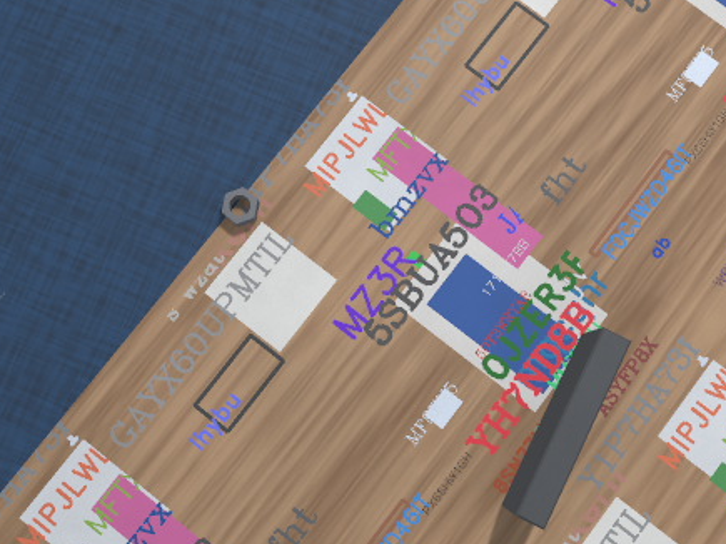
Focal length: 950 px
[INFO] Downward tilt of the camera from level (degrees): 82°
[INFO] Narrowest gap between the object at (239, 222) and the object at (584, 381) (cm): 13.3 centimeters
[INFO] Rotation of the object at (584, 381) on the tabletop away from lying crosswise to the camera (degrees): 63°
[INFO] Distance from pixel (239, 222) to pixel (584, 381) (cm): 14.2 centimeters
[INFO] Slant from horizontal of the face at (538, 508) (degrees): 0°
